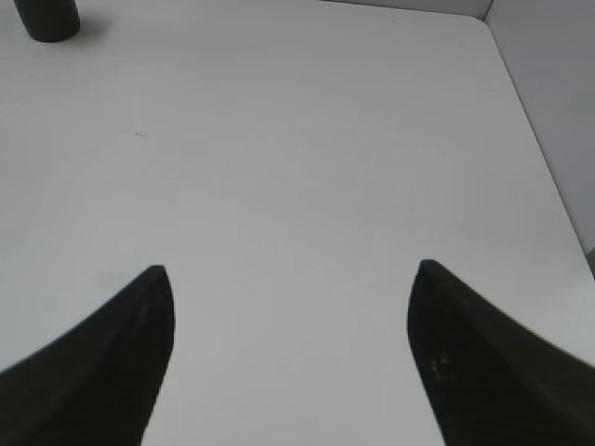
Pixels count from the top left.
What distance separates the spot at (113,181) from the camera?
0.393 m
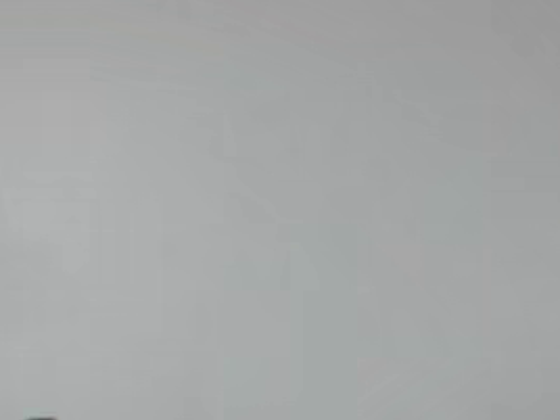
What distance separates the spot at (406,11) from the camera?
0.314 m
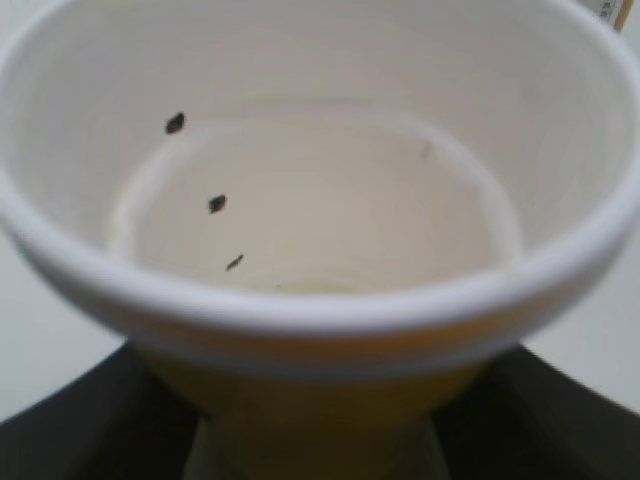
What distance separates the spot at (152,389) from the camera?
0.079 m
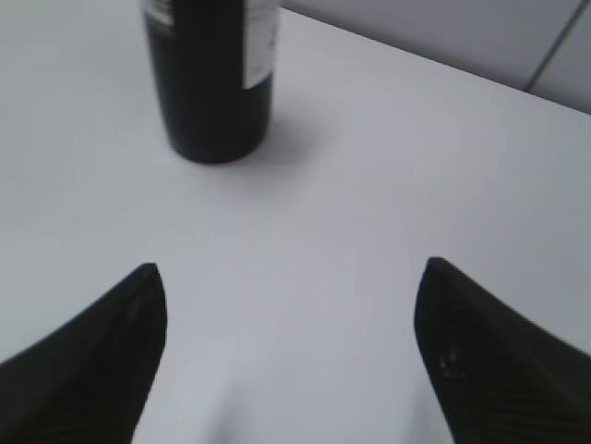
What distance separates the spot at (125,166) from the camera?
0.221 m
